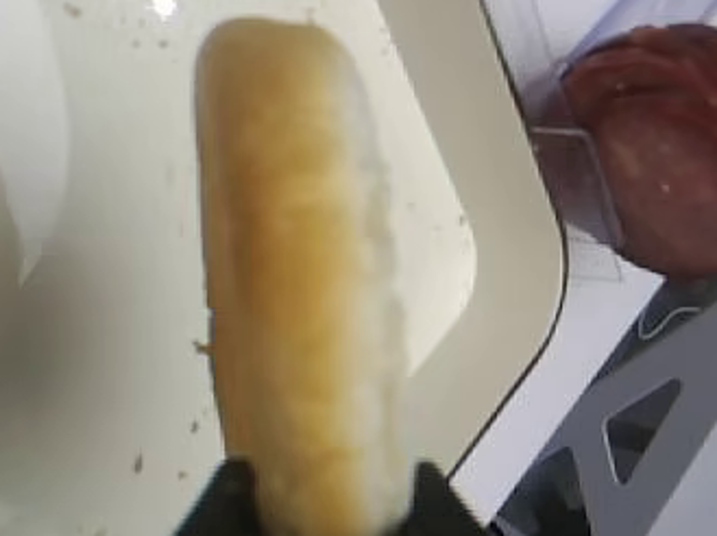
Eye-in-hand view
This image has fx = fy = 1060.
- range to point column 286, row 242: 99 millimeters.
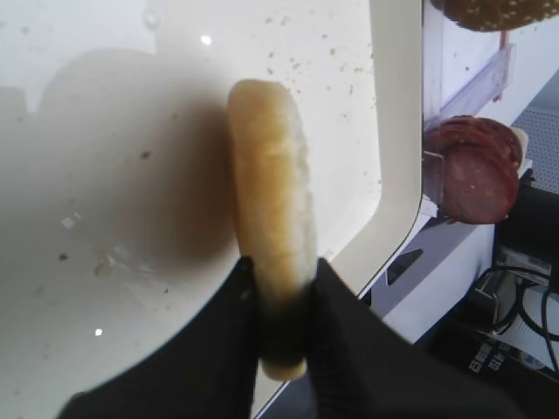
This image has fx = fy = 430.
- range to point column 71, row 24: 118 millimeters.
